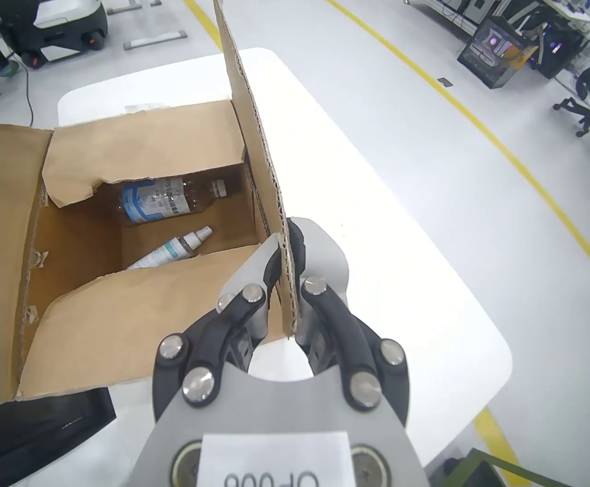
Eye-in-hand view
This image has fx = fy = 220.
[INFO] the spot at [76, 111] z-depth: 0.479 m.
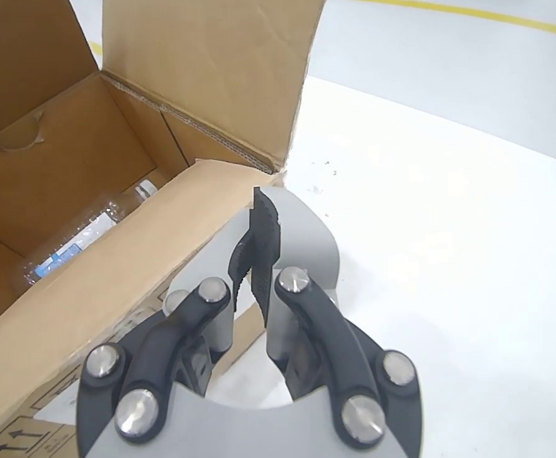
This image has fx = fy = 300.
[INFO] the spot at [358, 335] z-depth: 0.080 m.
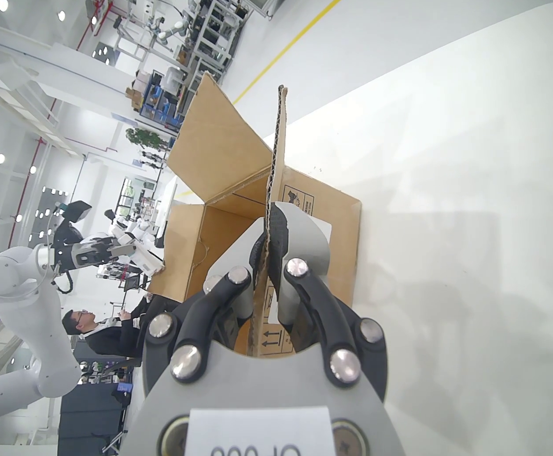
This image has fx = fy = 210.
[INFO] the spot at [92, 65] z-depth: 4.591 m.
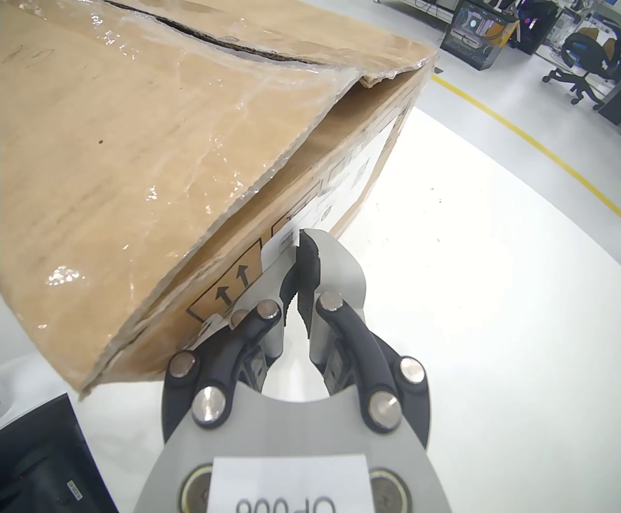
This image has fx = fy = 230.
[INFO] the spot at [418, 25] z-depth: 2.283 m.
